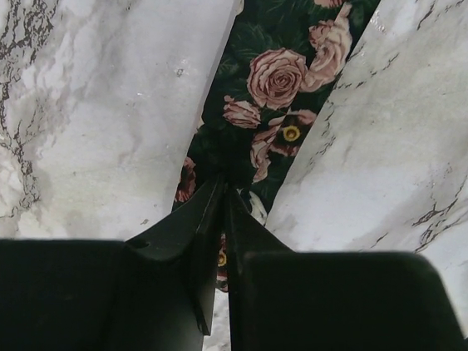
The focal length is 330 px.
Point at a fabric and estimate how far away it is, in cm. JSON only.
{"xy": [310, 5], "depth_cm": 11.2}
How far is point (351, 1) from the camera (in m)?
0.11
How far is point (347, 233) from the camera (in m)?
0.18
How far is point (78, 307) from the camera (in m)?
0.03
